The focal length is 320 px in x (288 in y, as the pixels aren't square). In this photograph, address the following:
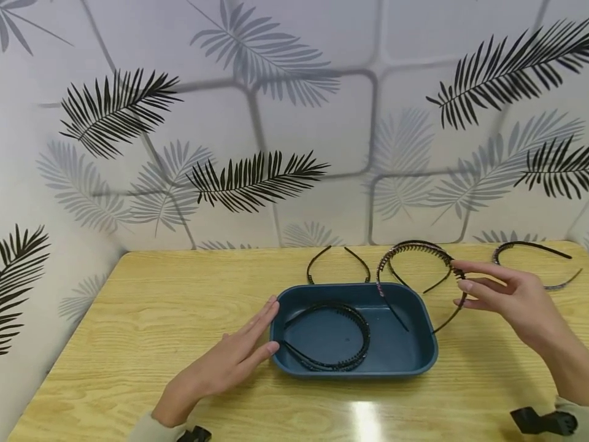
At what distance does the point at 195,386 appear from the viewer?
40.4 cm

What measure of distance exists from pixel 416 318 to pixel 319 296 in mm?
168

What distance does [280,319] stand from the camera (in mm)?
550

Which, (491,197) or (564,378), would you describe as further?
(491,197)

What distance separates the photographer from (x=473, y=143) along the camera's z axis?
533mm

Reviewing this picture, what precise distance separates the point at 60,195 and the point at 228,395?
49.1 cm

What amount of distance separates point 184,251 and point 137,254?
120 mm

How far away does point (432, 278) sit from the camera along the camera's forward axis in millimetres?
607

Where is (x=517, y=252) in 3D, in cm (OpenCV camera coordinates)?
(44.5, 7.0, 63.7)

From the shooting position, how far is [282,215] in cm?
66.5

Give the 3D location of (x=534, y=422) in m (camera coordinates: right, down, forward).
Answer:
(0.276, 0.257, 0.368)

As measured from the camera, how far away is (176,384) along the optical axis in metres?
0.412

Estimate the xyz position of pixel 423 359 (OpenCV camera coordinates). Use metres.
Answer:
(0.199, 0.238, 0.493)

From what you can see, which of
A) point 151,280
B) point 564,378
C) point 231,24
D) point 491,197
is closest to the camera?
point 564,378

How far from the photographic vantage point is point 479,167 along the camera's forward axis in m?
0.560

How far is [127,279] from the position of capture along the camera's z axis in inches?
27.06

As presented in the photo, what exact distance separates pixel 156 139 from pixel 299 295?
0.394 metres

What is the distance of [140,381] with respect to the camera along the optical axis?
0.510 metres

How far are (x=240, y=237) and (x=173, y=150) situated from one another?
10.02 inches

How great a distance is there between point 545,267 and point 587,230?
4.53 inches

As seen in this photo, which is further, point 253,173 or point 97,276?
point 97,276

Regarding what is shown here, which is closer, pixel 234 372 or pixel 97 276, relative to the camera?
pixel 234 372

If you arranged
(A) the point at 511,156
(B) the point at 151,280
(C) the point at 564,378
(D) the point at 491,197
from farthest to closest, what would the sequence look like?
(B) the point at 151,280 > (D) the point at 491,197 > (A) the point at 511,156 > (C) the point at 564,378
